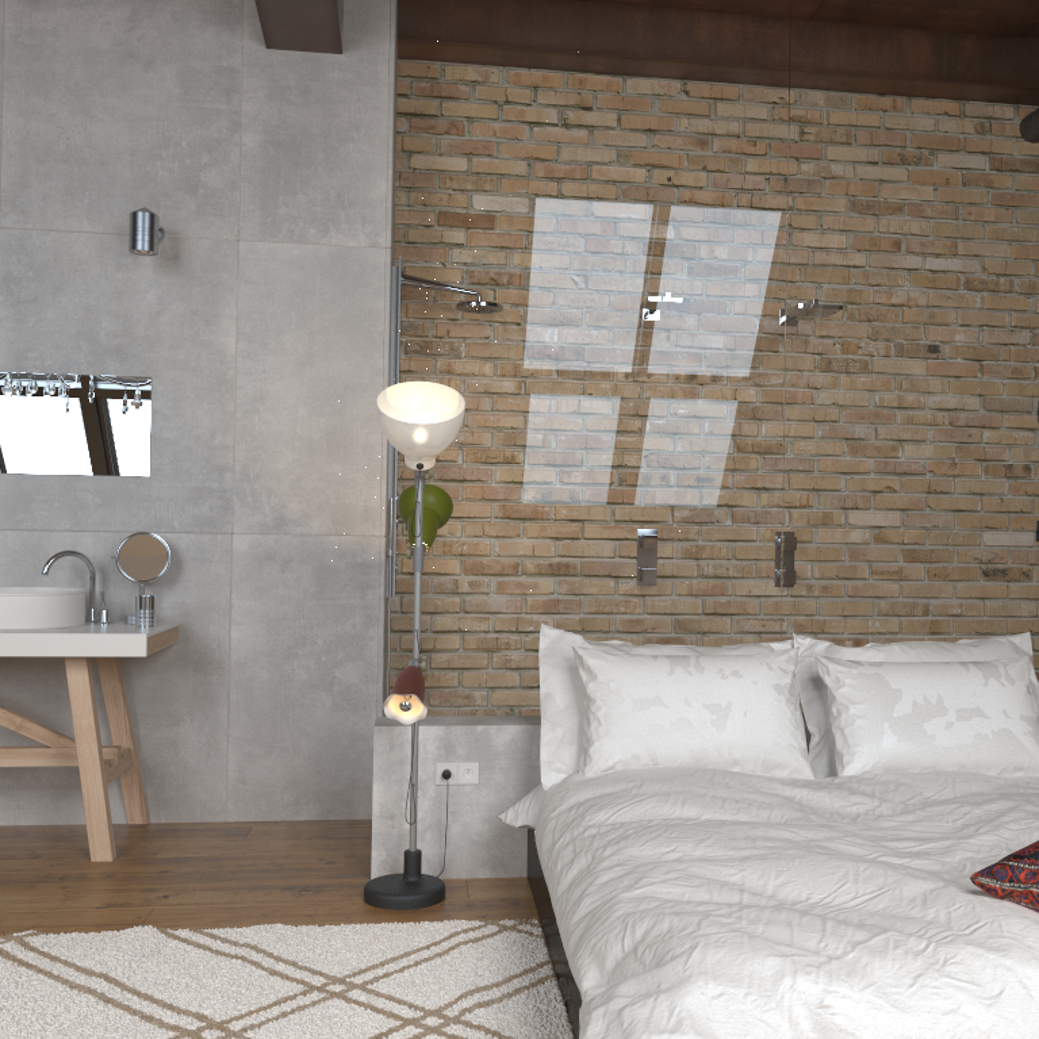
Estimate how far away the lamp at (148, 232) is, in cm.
446.7
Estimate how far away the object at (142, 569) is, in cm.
444.9
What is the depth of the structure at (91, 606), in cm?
440.0
